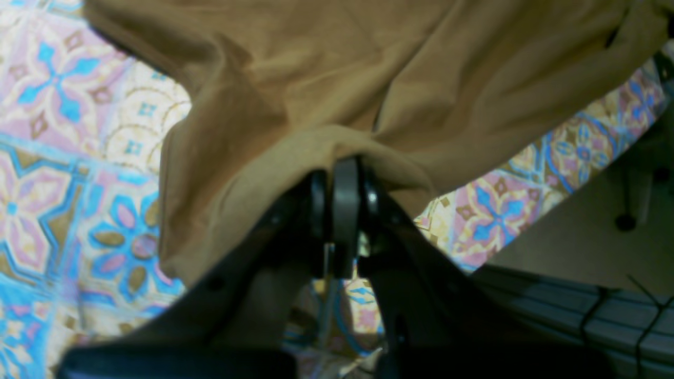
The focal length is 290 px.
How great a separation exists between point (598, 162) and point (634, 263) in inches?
53.06

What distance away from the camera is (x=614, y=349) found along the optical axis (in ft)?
0.715

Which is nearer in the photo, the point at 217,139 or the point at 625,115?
the point at 217,139

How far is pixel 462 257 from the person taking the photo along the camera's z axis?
242 millimetres

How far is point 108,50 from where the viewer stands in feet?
0.660

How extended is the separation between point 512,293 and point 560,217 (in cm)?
106.1

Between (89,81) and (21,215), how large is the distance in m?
0.098

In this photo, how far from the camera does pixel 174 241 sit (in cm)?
18.7

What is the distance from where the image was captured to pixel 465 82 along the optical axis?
0.758 feet

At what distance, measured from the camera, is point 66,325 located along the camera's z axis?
177mm

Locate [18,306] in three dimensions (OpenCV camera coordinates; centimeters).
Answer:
(-20.1, 7.1, 17.3)

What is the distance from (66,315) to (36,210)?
70 millimetres

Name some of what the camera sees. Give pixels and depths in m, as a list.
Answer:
- shirt (368, 69): 0.232 m

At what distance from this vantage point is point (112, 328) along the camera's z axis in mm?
182

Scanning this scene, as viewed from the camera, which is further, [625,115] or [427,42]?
[625,115]

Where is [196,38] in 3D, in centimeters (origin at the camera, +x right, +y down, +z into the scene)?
(-10.2, -10.7, 19.8)

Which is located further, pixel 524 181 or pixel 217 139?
pixel 524 181

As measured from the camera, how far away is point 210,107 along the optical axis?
0.179 metres
